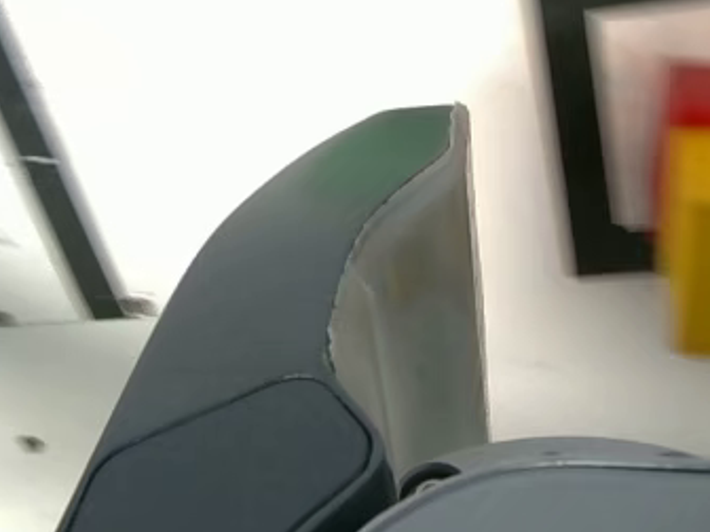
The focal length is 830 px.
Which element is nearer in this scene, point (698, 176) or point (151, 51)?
point (698, 176)

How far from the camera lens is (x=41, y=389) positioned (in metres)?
0.369

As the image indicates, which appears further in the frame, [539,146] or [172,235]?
[172,235]

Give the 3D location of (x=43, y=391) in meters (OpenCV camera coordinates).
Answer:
(-0.129, 0.051, 0.369)

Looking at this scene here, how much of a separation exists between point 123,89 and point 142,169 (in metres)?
0.029

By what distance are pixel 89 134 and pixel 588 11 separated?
17.3cm

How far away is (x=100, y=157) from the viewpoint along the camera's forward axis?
298 millimetres

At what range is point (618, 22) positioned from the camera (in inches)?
8.87

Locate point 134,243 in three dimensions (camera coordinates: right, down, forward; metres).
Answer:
(-0.080, -0.009, 0.314)

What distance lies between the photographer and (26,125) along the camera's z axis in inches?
11.78

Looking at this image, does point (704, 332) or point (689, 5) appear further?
point (689, 5)

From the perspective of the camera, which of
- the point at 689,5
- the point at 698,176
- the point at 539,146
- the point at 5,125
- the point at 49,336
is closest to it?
the point at 698,176

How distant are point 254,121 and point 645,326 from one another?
149 mm

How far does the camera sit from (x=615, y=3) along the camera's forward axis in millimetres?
223

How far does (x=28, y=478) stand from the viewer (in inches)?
15.82

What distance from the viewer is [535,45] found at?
235 millimetres

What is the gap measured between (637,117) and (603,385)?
0.341 feet

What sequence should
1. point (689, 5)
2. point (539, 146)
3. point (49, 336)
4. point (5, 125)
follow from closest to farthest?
point (689, 5) → point (539, 146) → point (5, 125) → point (49, 336)

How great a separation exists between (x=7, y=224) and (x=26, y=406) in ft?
0.300

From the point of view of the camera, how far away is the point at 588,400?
0.299 m

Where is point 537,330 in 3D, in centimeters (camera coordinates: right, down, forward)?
(6.5, 2.3, 28.8)

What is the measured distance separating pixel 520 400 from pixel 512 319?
1.40 inches

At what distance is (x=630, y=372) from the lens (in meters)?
0.288
